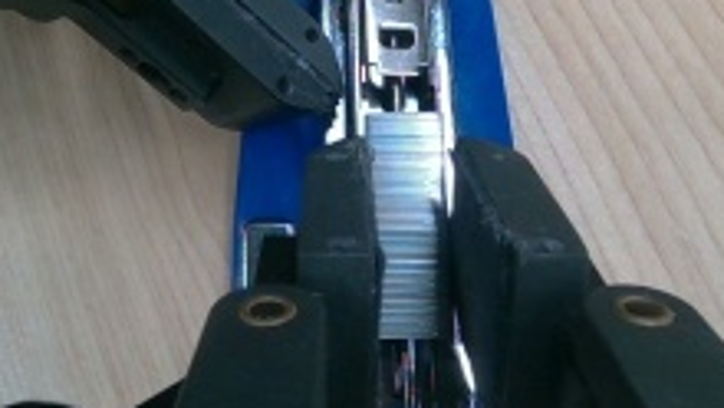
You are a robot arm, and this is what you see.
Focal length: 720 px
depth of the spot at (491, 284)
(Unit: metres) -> 0.076
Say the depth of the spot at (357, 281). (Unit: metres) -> 0.071
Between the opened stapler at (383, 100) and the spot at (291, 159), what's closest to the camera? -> opened stapler at (383, 100)
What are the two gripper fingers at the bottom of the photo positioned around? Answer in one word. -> Staples
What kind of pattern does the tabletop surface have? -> Wood grain
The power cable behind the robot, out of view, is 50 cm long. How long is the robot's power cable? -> The power cable is 50 cm long.
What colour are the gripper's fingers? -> Black
